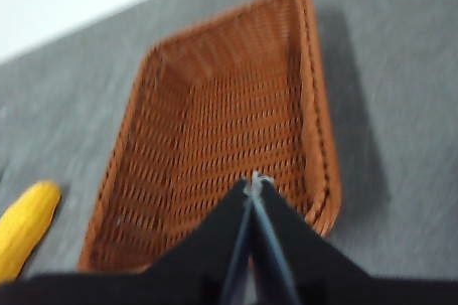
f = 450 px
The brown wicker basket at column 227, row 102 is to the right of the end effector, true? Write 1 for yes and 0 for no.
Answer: 0
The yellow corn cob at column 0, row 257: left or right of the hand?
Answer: left
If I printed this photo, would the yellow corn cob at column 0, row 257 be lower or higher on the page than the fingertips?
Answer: lower
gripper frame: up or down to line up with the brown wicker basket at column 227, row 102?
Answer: down
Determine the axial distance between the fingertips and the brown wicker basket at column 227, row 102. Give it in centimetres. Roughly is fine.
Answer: 31 centimetres
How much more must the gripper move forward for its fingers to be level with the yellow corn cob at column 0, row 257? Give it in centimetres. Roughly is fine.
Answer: 22 centimetres
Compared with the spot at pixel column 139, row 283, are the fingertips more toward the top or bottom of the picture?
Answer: top
